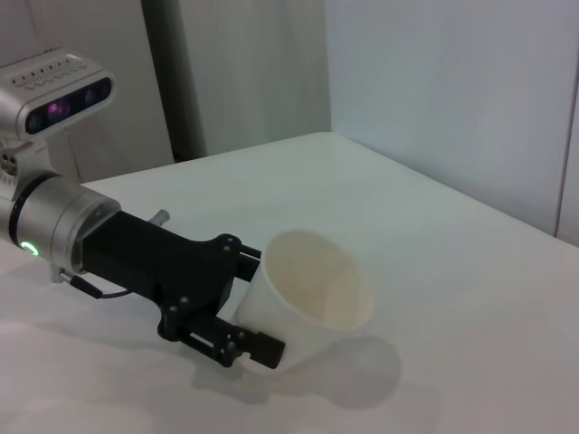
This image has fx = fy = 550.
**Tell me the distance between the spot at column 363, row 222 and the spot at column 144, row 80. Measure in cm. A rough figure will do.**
It's about 141 cm.

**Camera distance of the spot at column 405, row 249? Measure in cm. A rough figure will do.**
I'd say 49 cm.

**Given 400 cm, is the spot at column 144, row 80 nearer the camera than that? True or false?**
true

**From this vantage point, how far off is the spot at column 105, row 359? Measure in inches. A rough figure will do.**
Roughly 15 in.

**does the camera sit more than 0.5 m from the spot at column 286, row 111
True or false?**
true

